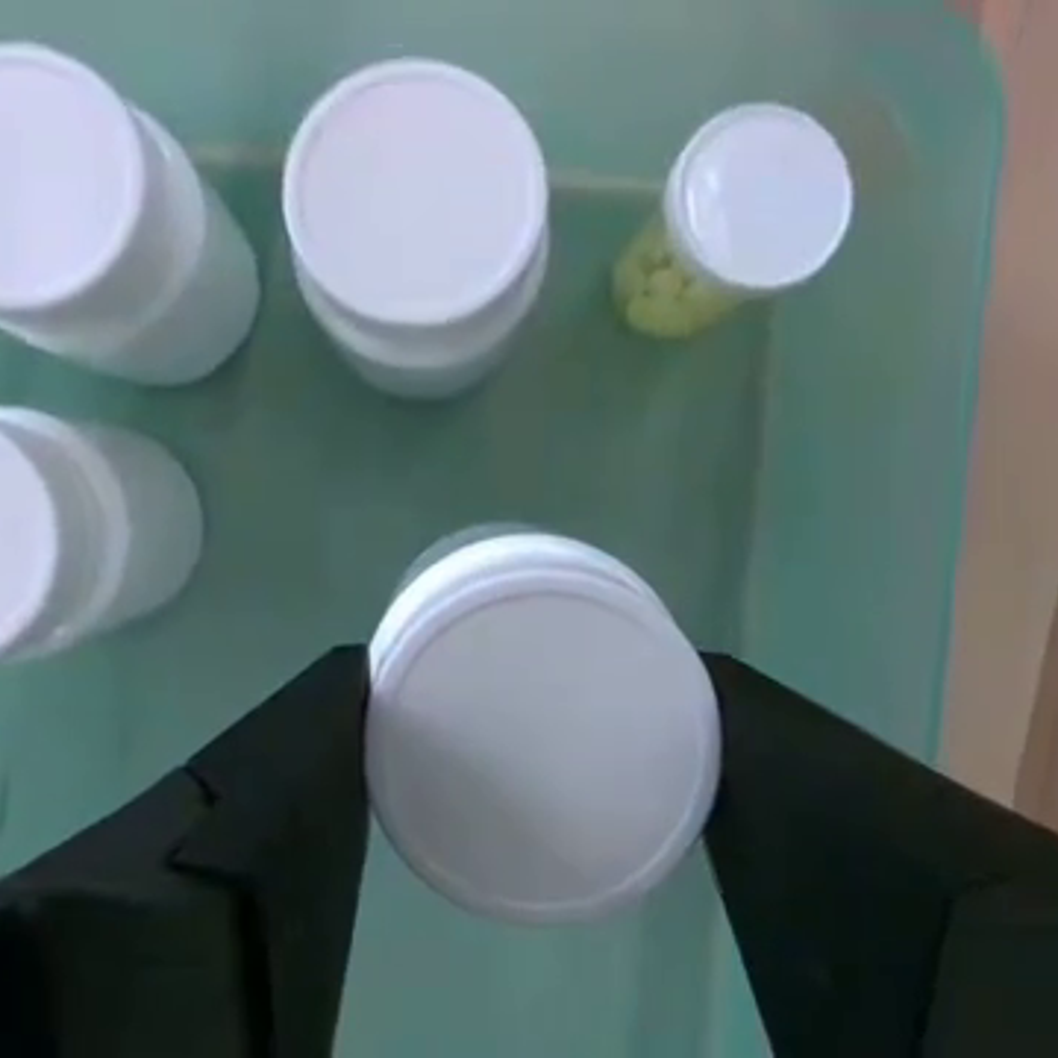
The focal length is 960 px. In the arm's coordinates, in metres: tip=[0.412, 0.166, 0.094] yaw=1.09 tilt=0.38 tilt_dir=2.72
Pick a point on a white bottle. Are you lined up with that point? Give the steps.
White bottle: at (1, 518)
Where the gripper would land: (544, 704)
Error right in the image ≈ -0.071 m
Error up in the image ≈ 0.023 m
Image right, in the arm's axes = (cos(yaw), sin(yaw)) = (cos(1.09), sin(1.09)) = (0.462, 0.887)
Image up, in the arm's axes = (-sin(yaw), cos(yaw)) = (-0.887, 0.462)
Move = error right × image right + error up × image up = -0.071 × (0.462, 0.887) + 0.023 × (-0.887, 0.462) = (-0.053, -0.052) m
Target = tip + move = (0.412, 0.166) + (-0.053, -0.052) = (0.359, 0.114) m
Length of the move = √((-0.053)² + (-0.052)²) = 0.074 m
Lined up (within 0.02 m)? 0.074 ≥ 0.02, so no
